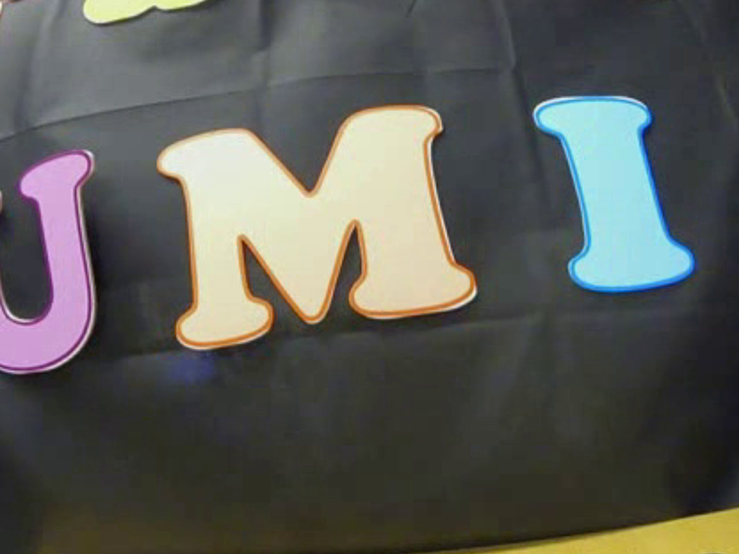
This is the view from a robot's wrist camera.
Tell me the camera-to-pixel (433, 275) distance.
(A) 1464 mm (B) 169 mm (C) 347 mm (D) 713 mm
(D) 713 mm
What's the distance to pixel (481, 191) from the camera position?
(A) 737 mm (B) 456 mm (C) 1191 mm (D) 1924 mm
(A) 737 mm
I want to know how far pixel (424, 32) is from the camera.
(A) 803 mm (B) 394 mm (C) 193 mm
(A) 803 mm
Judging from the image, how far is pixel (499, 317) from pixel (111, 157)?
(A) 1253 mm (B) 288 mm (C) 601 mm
(C) 601 mm
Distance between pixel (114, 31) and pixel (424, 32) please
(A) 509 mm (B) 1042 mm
(A) 509 mm
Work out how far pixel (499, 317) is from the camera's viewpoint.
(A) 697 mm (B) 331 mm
(A) 697 mm
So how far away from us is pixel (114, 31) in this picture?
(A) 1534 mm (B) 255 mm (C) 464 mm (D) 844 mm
(D) 844 mm
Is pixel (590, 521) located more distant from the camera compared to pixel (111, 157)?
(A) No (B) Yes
(A) No
